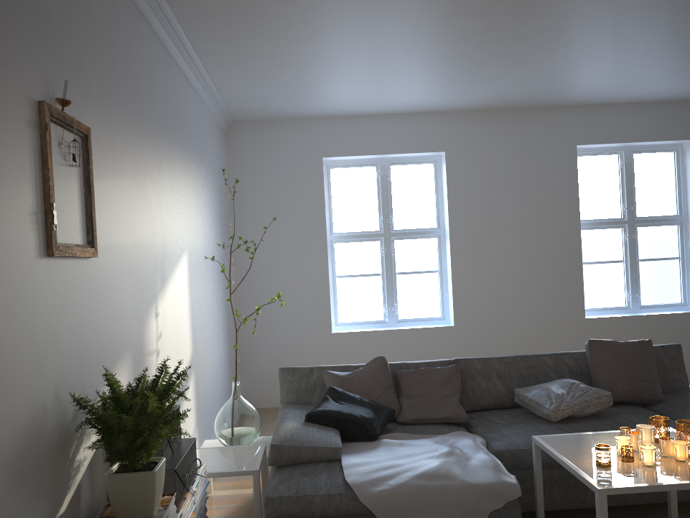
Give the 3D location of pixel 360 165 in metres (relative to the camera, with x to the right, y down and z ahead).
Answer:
(0.15, -0.94, 6.45)

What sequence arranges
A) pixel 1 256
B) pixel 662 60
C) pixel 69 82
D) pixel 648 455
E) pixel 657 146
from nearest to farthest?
pixel 1 256, pixel 69 82, pixel 648 455, pixel 662 60, pixel 657 146

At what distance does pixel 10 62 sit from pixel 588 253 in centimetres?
595

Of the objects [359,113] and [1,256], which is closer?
[1,256]

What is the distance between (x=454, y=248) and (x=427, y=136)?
1.13 meters

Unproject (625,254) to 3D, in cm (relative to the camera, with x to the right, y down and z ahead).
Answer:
(288, -4, 658)

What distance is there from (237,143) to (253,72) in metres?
1.60

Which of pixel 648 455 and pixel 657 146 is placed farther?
pixel 657 146

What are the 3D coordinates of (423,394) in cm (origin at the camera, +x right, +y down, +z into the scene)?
(47, 81, 378)

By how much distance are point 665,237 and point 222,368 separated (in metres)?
4.67

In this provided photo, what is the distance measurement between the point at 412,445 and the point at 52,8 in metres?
2.43

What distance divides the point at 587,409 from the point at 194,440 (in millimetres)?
2133

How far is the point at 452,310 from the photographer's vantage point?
629 cm

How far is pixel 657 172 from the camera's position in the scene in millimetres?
6626

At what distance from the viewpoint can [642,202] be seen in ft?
21.7

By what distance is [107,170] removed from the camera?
8.27 ft

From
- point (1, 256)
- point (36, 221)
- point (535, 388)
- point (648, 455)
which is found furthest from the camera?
point (535, 388)

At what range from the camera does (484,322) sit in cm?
627

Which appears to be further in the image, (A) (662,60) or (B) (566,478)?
(A) (662,60)

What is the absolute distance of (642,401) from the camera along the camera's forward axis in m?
3.80

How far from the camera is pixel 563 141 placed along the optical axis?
6.32 meters

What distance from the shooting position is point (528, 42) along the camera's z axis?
14.2ft

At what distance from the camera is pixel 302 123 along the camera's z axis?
620 cm
